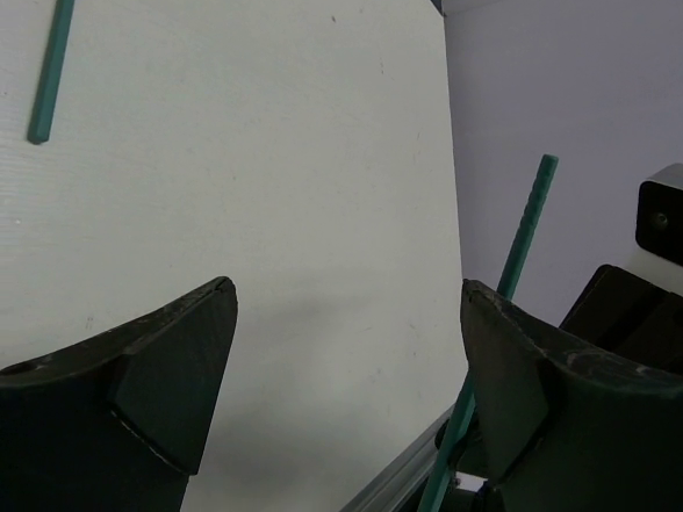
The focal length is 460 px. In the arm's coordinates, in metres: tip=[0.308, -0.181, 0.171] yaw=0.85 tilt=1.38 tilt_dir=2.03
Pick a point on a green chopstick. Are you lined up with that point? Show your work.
Green chopstick: at (460, 418)
Where the gripper would land if lowered vertically: (65, 308)
Gap right in the image: about 0.047 m
Gap up in the image: about -0.044 m
Image right, in the arm's axes = (cos(yaw), sin(yaw)) = (cos(0.85), sin(0.85)) = (0.660, 0.751)
Image up, in the arm's axes = (-sin(yaw), cos(yaw)) = (-0.751, 0.660)
Move = gap right * image right + gap up * image up = 0.047 * (0.660, 0.751) + (-0.044) * (-0.751, 0.660) = (0.064, 0.006) m
Goal = tip + move = (0.308, -0.181) + (0.064, 0.006) = (0.372, -0.175) m
Length of the move = sqrt(0.064^2 + 0.006^2) = 0.064 m
Lined up (within 0.02 m)? 0.064 >= 0.02, so no
